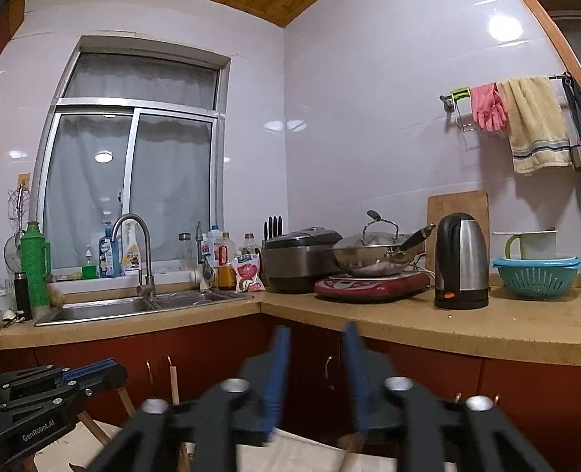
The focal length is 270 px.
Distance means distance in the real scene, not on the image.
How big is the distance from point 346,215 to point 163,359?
1057 millimetres

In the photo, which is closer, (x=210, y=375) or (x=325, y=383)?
(x=325, y=383)

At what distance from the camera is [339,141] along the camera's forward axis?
4.594 ft

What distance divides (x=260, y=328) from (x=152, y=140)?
4.314 ft

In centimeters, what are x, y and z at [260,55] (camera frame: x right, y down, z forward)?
(-26.1, -139.6, 173.4)

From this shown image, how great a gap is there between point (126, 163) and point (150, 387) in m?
1.161

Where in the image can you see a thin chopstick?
(343, 462)

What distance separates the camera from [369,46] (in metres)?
1.204

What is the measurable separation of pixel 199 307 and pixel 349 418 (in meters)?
0.578

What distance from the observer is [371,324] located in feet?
1.760

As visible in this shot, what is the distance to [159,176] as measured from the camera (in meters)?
1.467

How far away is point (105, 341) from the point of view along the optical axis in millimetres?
582

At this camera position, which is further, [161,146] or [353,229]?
[161,146]

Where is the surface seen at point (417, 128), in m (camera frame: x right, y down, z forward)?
(0.537, -0.488, 1.027)

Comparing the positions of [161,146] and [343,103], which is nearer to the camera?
[343,103]

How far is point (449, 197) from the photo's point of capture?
0.900 metres

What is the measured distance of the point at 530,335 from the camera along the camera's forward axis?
28.9cm

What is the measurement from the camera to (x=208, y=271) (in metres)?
1.254
